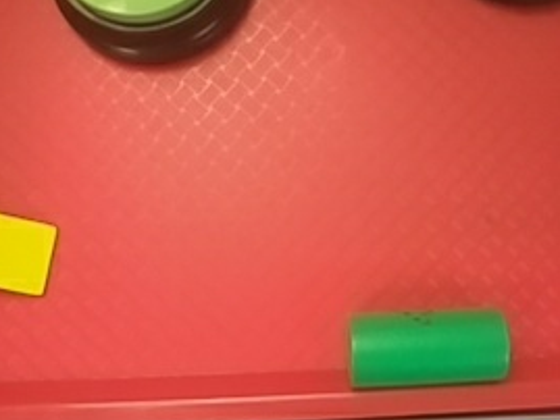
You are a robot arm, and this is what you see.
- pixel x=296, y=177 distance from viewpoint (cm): 29
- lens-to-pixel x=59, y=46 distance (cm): 30
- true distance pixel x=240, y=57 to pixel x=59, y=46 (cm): 8
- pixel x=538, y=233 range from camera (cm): 28
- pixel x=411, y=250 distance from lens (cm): 28
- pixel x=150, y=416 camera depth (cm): 27
